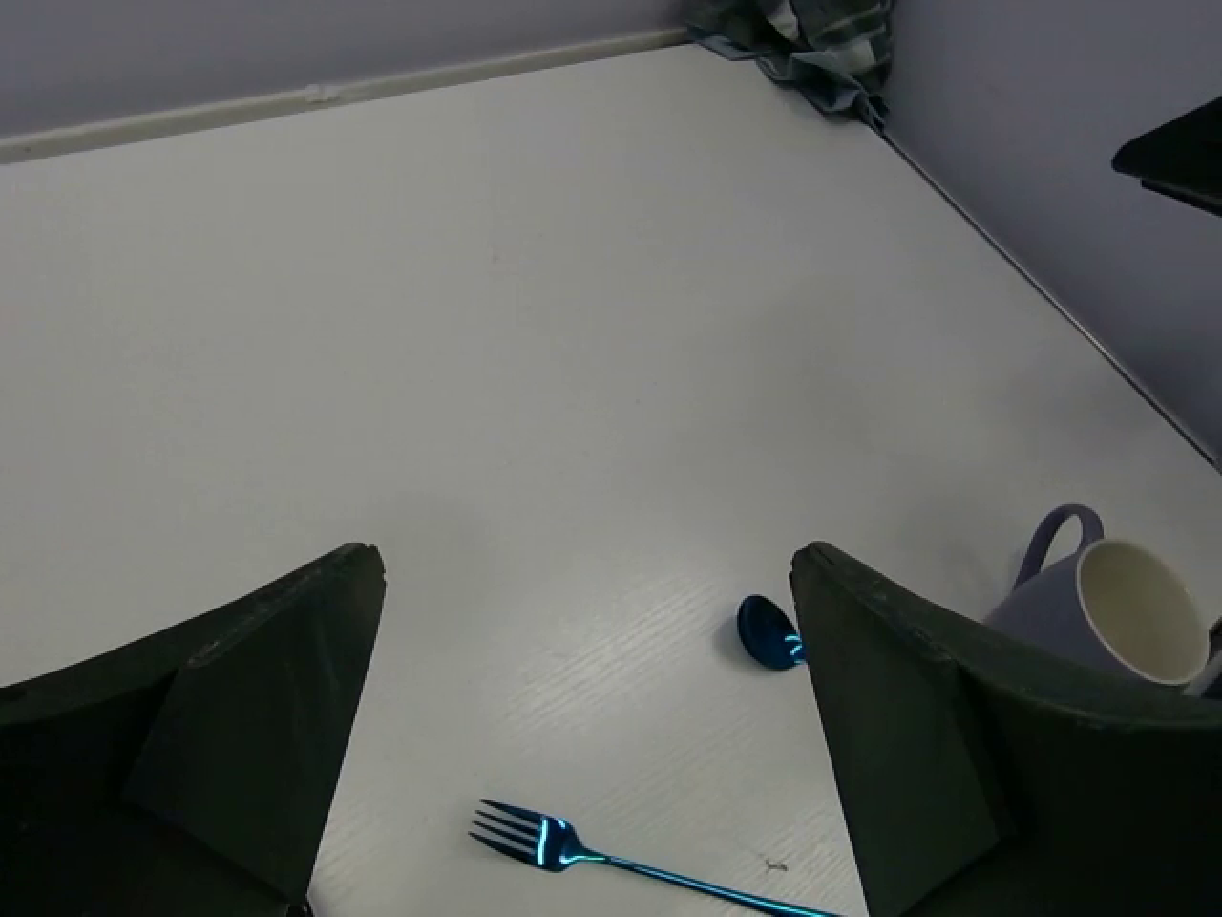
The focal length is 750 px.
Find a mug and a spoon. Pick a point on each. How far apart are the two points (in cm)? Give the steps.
Mug: at (1110, 610), depth ≈ 43.4 cm
Spoon: at (770, 639), depth ≈ 43.7 cm
Difference across the image ≈ 20.0 cm
Depth difference = 43.7 - 43.4 = 0.3 cm
Total distance = sqrt(difference across the image^2 + depth difference^2) = sqrt(20.0^2 + 0.3^2) = 20.0 cm
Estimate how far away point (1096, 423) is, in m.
0.628
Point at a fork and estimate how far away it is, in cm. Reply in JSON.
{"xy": [537, 839], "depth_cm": 36.7}
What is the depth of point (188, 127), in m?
0.572
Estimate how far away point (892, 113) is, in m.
0.797
